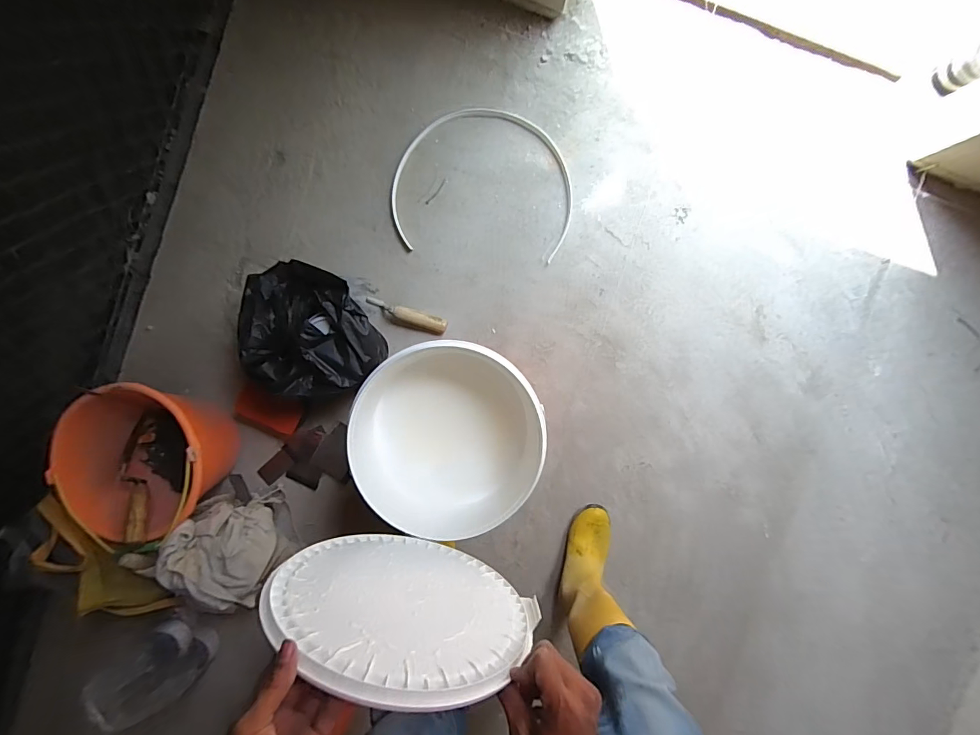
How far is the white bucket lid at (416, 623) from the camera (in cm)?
48.7
